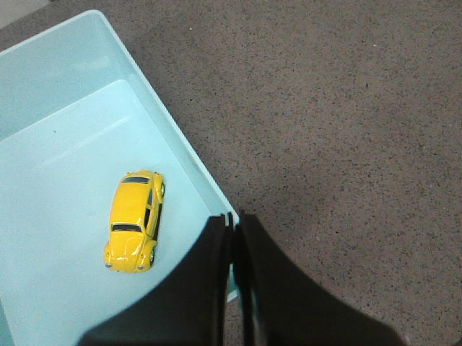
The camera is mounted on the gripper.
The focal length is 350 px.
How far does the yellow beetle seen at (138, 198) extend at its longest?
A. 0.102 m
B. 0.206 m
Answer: A
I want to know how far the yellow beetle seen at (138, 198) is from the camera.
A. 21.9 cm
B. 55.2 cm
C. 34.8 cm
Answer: C
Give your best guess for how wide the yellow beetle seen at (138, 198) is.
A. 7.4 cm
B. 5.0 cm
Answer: B
